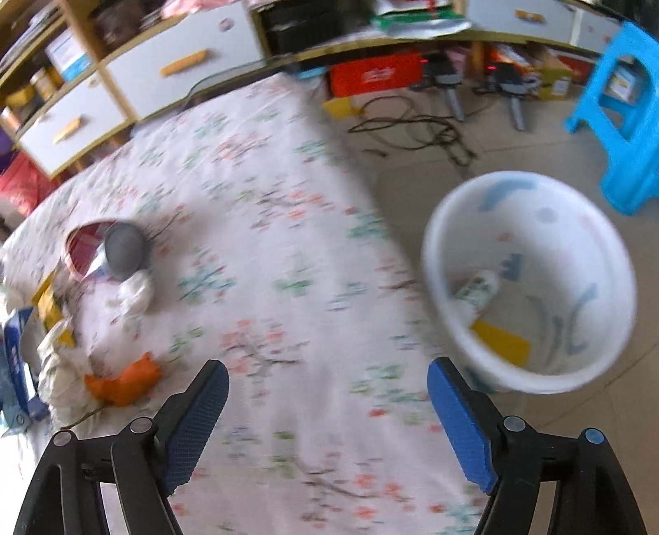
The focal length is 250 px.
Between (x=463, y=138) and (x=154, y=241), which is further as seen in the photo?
(x=463, y=138)

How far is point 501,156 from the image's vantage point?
21.30 inches

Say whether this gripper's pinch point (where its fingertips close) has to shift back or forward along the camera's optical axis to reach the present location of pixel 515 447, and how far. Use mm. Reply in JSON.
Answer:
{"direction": "back", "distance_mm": 75}

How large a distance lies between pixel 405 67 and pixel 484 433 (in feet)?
2.84

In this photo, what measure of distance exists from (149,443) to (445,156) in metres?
0.68

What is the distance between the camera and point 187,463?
0.211 feet

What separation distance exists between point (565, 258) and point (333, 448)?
279 millimetres

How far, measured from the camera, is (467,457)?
6.5 cm

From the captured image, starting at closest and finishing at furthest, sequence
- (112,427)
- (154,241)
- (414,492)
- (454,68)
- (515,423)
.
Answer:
(515,423) → (414,492) → (112,427) → (154,241) → (454,68)

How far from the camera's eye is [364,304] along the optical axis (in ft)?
0.57

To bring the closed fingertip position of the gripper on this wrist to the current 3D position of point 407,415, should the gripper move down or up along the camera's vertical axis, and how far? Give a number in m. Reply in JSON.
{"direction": "down", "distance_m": 0.043}

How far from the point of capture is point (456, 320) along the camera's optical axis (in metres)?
0.16

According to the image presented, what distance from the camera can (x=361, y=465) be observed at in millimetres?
136

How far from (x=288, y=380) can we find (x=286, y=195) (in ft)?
0.45

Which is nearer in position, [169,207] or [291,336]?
[291,336]

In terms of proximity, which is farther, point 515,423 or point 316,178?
point 316,178

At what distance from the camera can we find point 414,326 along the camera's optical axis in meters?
0.16

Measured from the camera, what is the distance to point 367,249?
0.18 metres

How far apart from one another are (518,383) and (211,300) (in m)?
0.22

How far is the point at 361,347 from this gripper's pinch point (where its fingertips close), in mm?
43

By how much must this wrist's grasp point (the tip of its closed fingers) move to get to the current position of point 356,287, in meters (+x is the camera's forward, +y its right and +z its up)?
(0.047, 0.018, 0.030)

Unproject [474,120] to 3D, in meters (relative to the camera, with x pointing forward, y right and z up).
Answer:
(0.601, 0.398, 0.422)

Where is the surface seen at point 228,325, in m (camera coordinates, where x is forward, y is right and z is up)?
(0.190, -0.069, -0.034)

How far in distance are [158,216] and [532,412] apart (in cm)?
58.4

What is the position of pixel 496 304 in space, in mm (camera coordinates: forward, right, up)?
(261, 180, -29)

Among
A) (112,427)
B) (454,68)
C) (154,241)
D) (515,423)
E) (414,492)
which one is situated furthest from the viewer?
(454,68)

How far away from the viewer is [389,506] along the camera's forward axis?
0.12 metres
